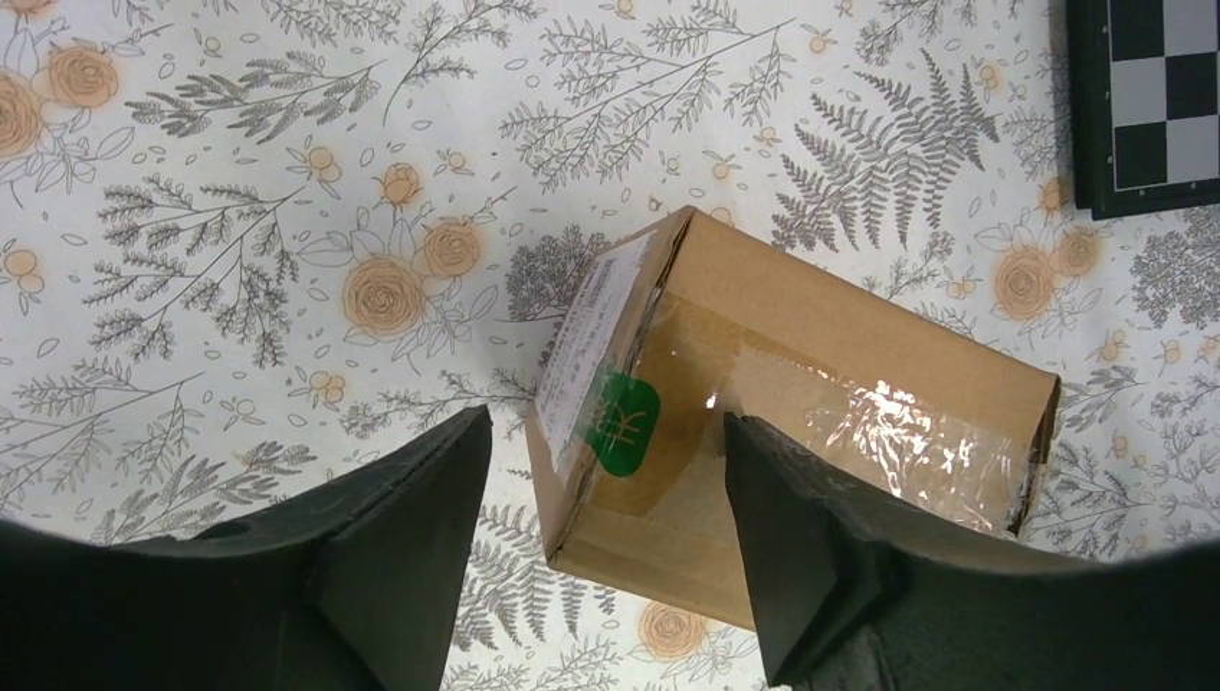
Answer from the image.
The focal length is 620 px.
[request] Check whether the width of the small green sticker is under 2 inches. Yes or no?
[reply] yes
